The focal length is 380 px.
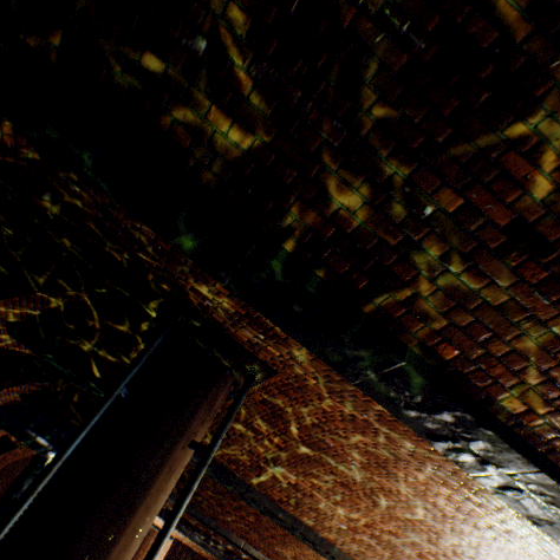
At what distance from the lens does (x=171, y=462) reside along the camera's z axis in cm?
352

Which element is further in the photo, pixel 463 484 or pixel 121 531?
pixel 463 484

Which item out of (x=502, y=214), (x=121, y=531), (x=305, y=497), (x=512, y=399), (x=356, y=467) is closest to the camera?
(x=502, y=214)

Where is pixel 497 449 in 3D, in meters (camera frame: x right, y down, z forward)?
(1.54, 1.20, 2.74)

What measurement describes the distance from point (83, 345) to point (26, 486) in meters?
10.1

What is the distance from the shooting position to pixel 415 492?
479cm

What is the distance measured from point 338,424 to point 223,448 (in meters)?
2.61

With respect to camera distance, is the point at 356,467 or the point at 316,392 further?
the point at 356,467

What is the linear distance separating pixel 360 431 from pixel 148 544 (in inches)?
893

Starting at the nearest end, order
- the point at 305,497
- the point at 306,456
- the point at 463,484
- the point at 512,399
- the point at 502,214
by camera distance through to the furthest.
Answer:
the point at 502,214
the point at 512,399
the point at 463,484
the point at 306,456
the point at 305,497

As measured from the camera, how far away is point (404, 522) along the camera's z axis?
5615 millimetres

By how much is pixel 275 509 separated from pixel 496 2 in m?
7.19

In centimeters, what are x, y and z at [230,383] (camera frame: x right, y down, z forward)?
(-57, 119, 432)

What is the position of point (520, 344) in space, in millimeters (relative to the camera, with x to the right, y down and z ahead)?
(1472, 397, 2389)

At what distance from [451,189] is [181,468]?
3412mm

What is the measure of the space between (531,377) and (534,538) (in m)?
2.63

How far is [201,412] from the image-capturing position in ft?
12.7

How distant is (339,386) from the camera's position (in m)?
3.56

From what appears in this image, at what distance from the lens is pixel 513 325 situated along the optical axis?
2335mm

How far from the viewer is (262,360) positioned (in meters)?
4.12

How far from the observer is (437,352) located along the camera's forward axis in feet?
8.50

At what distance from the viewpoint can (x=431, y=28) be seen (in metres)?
1.67

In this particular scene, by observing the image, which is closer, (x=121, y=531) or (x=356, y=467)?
(x=121, y=531)
